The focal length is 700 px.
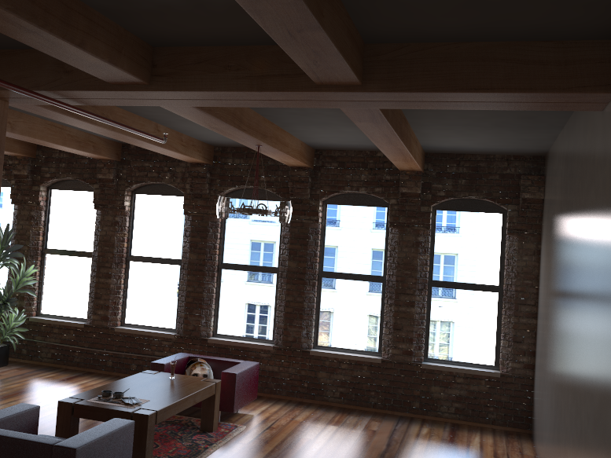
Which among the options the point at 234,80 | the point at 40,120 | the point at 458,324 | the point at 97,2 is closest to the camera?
the point at 97,2

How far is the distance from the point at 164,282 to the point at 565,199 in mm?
5895

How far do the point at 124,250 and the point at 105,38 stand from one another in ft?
21.1

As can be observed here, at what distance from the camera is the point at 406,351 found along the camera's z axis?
9.09m

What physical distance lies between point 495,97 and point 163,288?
22.6ft

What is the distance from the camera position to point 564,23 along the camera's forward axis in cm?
379

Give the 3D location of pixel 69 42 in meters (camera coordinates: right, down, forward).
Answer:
(-1.30, -1.03, 3.75)

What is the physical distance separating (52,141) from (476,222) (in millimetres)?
5486

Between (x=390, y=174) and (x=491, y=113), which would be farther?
(x=390, y=174)

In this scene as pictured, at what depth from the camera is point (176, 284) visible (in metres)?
10.1

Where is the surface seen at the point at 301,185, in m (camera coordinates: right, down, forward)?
(-0.05, -0.59, 9.28)

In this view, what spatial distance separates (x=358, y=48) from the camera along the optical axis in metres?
4.17

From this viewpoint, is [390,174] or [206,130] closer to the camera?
[206,130]

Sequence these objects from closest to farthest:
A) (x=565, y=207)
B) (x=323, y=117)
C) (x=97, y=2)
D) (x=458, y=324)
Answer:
(x=97, y=2) → (x=565, y=207) → (x=323, y=117) → (x=458, y=324)

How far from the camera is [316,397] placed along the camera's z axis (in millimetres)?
9352

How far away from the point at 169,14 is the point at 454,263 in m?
6.10

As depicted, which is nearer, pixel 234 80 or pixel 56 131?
pixel 234 80

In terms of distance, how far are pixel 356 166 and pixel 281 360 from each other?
110 inches

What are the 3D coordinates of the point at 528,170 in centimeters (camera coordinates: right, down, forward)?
(275, -73, 878)

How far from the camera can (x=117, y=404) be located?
6232 millimetres

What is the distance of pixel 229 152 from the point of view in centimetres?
974

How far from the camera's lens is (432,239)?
30.2ft

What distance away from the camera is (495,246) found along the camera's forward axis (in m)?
9.07
